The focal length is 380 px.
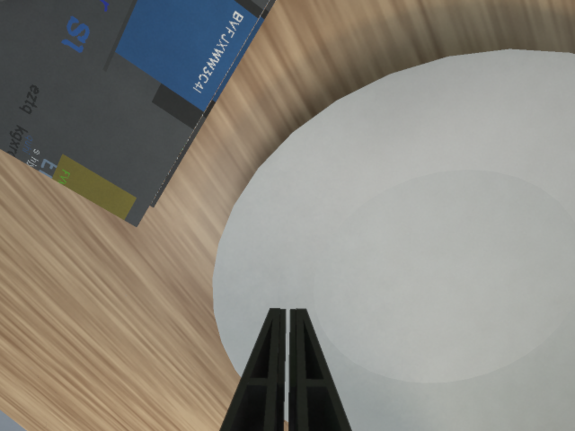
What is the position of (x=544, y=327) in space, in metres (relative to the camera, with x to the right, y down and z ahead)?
(0.148, 0.065, 0.220)

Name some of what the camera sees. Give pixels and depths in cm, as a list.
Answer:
- plate [422,246]: 20.0 cm

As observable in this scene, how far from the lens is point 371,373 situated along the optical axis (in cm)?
24.3

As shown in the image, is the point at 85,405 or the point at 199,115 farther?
the point at 85,405

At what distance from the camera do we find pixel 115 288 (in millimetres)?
228

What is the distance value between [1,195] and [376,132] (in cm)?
19.8

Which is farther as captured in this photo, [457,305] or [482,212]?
[457,305]

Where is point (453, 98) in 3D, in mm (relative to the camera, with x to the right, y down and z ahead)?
(67, -47, 154)

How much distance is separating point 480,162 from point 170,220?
158 mm

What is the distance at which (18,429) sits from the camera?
58.57 inches

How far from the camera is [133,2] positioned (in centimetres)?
13.9

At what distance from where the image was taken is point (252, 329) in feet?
0.71

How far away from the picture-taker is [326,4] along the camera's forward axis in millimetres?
156

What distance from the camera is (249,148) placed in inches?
7.30

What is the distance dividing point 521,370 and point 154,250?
23.1 cm

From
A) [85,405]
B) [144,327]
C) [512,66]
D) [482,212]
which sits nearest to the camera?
[512,66]

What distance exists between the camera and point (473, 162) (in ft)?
0.58

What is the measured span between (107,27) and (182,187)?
79 millimetres
